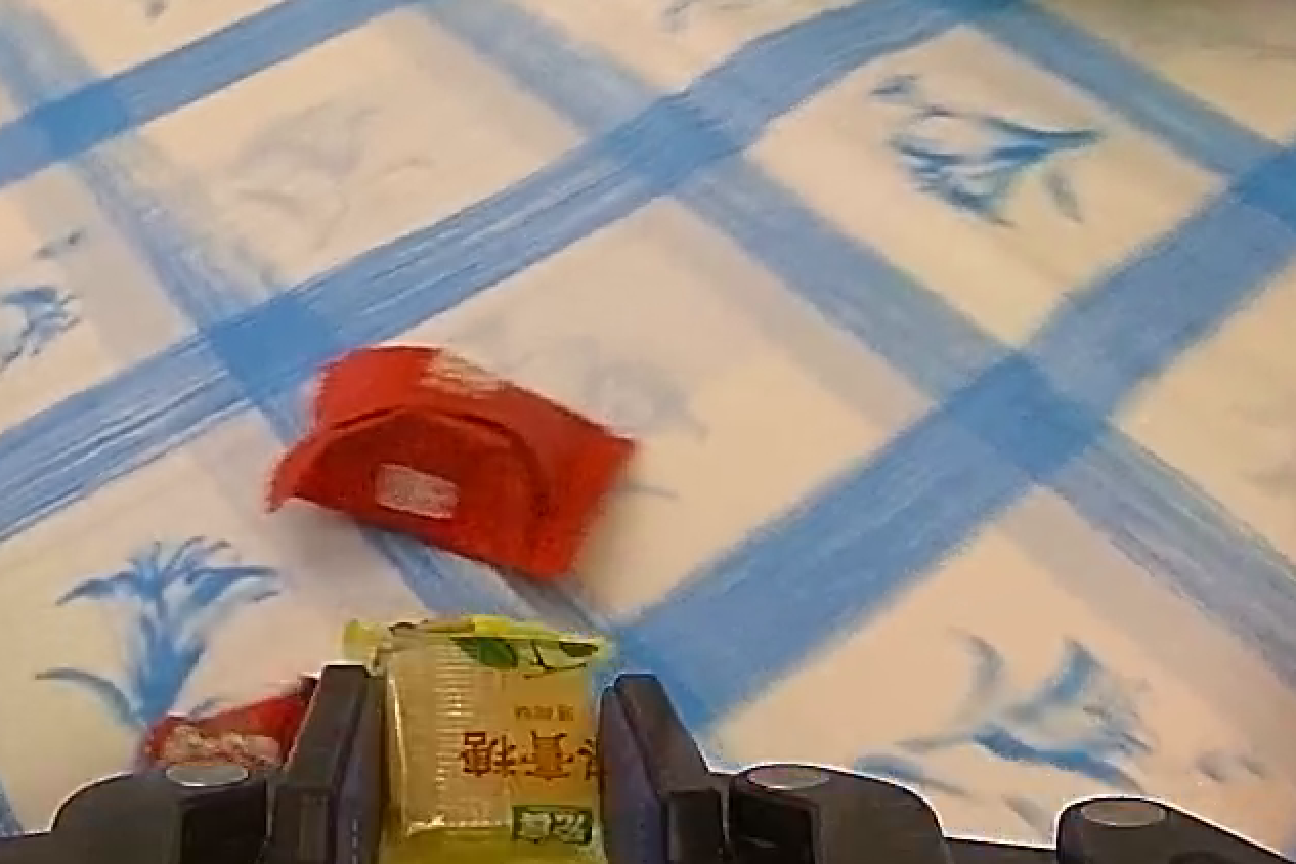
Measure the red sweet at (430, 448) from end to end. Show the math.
True span ≈ 5.8 cm
Opposite edges: (312, 416), (604, 495)
Span in the image = √((604 - 312)² + (495 - 416)²) = 302 px
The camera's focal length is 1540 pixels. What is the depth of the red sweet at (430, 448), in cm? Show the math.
Depth = focal length × true span / span in the image = 1540 × 5.8 / 302 = 29.6 cm
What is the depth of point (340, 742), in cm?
11.5
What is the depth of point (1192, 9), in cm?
40.8
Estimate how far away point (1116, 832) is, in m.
0.086
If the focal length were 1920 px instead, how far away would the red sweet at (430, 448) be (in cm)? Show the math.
Depth = focal length × true span / span in the image = 1920 × 5.8 / 302 = 36.9 cm
